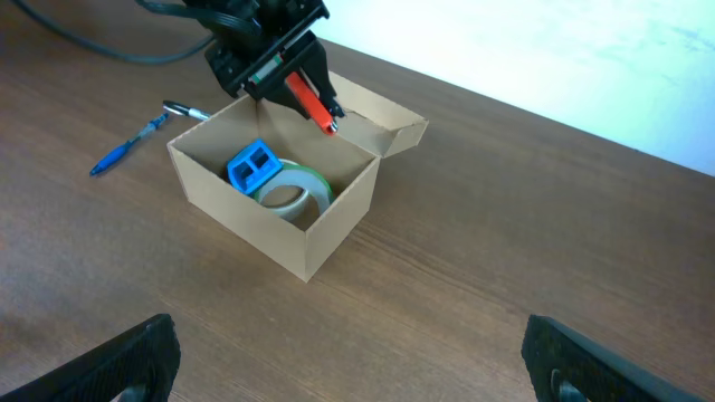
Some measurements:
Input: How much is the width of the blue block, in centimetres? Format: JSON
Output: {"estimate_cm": 5.6}
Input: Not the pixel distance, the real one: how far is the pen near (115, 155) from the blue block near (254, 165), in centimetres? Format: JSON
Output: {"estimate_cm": 23.6}
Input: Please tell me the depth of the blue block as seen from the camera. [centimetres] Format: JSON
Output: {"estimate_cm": 39.8}
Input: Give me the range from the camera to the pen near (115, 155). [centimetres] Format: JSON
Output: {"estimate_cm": 49.1}
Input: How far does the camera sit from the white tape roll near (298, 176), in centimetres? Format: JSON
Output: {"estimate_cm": 42.2}
